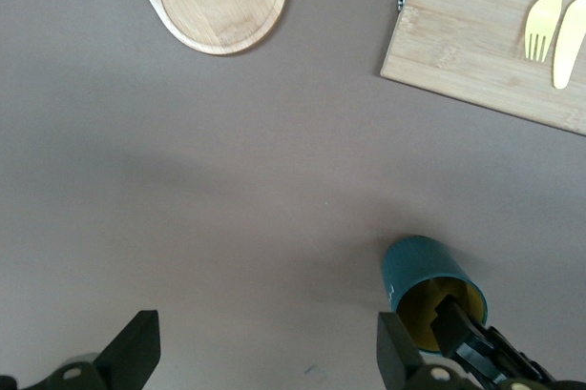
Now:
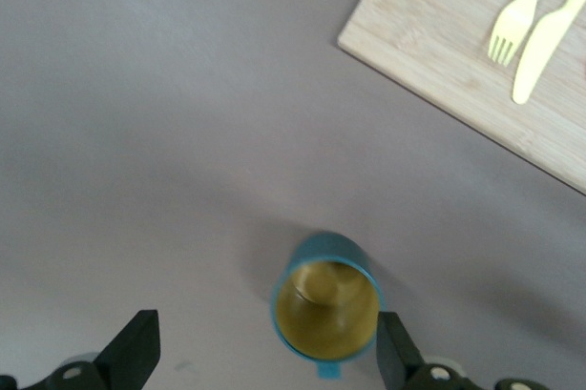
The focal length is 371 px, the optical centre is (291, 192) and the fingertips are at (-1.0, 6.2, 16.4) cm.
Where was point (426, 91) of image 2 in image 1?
[472, 98]
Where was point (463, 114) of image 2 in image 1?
[510, 110]
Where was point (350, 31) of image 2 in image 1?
[391, 63]
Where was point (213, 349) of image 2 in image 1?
[333, 351]
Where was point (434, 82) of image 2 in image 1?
[478, 89]
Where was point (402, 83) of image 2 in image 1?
[448, 95]
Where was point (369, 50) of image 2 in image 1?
[413, 75]
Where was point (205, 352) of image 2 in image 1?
[327, 354]
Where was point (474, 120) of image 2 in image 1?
[521, 112]
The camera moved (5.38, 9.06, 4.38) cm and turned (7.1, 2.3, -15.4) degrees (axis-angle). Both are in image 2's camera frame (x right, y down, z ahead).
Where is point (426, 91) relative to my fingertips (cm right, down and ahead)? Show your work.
In image 1: (472, 98)
Lens distortion: small
Without the rotation = (472, 98) rotated by (-7.1, -2.3, 15.4) degrees = (463, 194)
Parallax in y = 194 - 91 = 103 px
Pixels from centre = 194 - 192 = 2 px
Depth = (focal length · move down - pixels from centre · move ahead) / parallax = (371 · 9.06 - 2 · 4.38) / 103 = (3361.26 - 8.76) / 103 = 3352.5 / 103 = 32.5 cm
Right of the camera ≈ 11.9 cm
Down from the camera ≈ -9.0 cm
Offset = (right, down, depth) - fingertips = (11.9, -9.0, 32.5) - (-1.0, 6.2, 16.4) = (12.9, -15.2, 16.1) cm
Would closing now pinch that exact spot? no
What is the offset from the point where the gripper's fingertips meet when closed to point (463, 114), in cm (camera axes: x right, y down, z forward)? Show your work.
In image 1: (510, 110)
Lens distortion: small
Without the rotation = (510, 110) rotated by (-7.1, -2.3, 15.4) degrees = (496, 215)
Parallax in y = 215 - 114 = 101 px
Pixels from centre = 215 - 192 = 23 px
Depth = (focal length · move down - pixels from centre · move ahead) / parallax = (371 · 9.06 - 23 · 4.38) / 101 = (3361.26 - 100.74) / 101 = 3260.52 / 101 = 32.3 cm
Right of the camera ≈ 15.1 cm
Down from the camera ≈ -6.9 cm
Offset = (right, down, depth) - fingertips = (15.1, -6.9, 32.3) - (-1.0, 6.2, 16.4) = (16.1, -13.1, 15.9) cm
Would closing now pinch that exact spot? no
